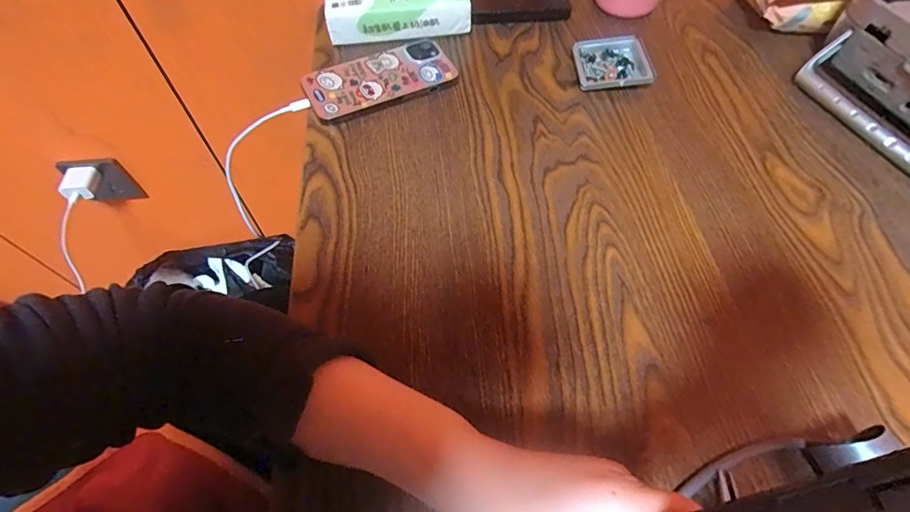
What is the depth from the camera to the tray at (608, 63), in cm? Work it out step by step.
Edges: (575, 67), (648, 59)
Real span parallel to the image plane ≈ 7.3 cm
Span in the image = √((648 - 575)² + (67 - 59)²) = 73 px
Focal length ≈ 440 px
Depth = focal length × real span / span in the image = 440 × 7.3 / 73 = 44.0 cm
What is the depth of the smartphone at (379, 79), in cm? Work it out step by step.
Edges: (308, 100), (447, 57)
Real span parallel to the image plane ≈ 14.1 cm
Span in the image = √((447 - 308)² + (100 - 57)²) = 145 px
Depth = focal length × real span / span in the image = 440 × 14.1 / 145 = 42.8 cm
